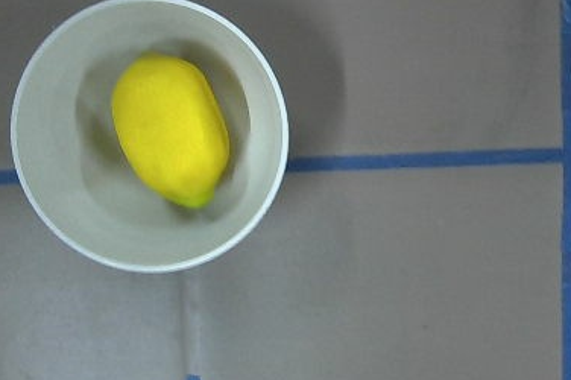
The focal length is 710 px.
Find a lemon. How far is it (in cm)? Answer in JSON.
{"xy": [170, 129], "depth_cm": 39.5}
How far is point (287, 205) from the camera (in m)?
0.455
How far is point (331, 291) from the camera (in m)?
0.458
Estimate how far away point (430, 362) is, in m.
0.461
